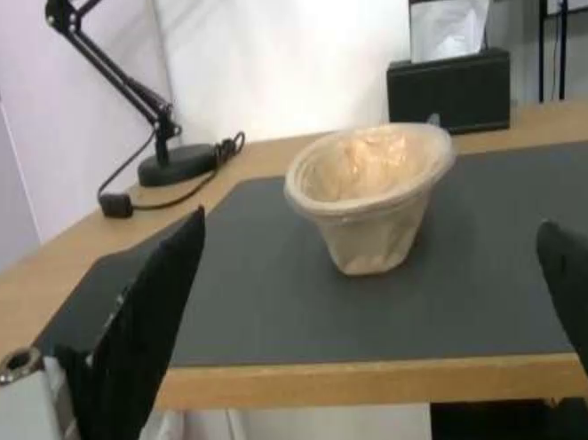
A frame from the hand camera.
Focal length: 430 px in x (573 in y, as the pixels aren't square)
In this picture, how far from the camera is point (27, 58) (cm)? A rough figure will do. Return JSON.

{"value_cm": 101}

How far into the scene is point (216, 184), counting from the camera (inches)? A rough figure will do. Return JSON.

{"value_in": 28}

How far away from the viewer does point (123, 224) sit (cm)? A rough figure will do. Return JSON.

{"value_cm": 63}

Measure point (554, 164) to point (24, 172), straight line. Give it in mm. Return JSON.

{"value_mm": 1113}

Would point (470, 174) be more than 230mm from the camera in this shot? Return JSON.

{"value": true}

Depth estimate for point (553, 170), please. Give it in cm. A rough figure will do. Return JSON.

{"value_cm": 49}

